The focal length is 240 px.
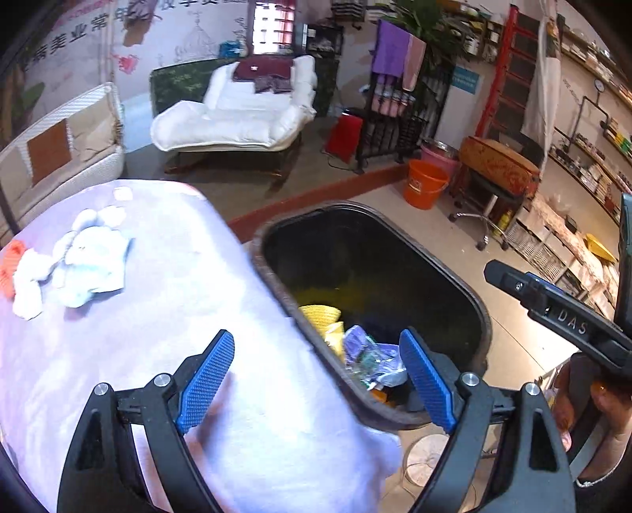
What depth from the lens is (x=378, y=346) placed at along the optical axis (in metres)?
0.41

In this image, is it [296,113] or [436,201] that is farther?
[436,201]

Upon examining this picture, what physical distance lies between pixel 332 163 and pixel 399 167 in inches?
21.59

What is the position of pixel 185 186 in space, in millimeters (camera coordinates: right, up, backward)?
(-192, 115, -304)

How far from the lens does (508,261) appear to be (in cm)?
126.9

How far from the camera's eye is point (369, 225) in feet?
1.17

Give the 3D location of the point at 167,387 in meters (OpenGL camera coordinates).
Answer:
(-0.050, -0.041, -0.062)

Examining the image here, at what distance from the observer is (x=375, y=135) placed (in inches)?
52.27

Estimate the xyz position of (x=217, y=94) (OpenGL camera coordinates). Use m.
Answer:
(-0.686, 1.192, -1.271)

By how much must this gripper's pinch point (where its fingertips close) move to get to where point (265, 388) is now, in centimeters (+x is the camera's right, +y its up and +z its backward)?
(-3.2, -4.1, -0.4)

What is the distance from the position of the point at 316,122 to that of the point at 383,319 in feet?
7.75

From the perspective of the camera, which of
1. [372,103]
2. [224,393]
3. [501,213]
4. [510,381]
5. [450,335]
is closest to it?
[224,393]

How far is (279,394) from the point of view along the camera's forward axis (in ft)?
0.44

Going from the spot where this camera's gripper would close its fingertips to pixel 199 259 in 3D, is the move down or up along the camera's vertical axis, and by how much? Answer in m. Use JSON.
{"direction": "up", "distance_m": 0.040}

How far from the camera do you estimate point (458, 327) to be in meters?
0.28

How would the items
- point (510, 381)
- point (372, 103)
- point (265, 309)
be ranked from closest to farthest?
point (265, 309)
point (510, 381)
point (372, 103)

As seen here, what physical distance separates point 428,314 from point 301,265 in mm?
210

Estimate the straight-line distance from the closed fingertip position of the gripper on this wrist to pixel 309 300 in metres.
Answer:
0.35

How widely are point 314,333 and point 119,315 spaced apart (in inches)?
7.06

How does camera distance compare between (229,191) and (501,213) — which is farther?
(501,213)

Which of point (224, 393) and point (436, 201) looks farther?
point (436, 201)

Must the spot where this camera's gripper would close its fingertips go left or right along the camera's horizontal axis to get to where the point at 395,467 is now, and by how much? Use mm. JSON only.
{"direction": "right", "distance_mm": 65}

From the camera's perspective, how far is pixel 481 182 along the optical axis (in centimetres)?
114.3

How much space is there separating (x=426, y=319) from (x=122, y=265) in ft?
1.30

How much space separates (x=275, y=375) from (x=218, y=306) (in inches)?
2.68

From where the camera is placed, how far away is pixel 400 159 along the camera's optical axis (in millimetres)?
1664

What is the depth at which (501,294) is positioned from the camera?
1.06 metres
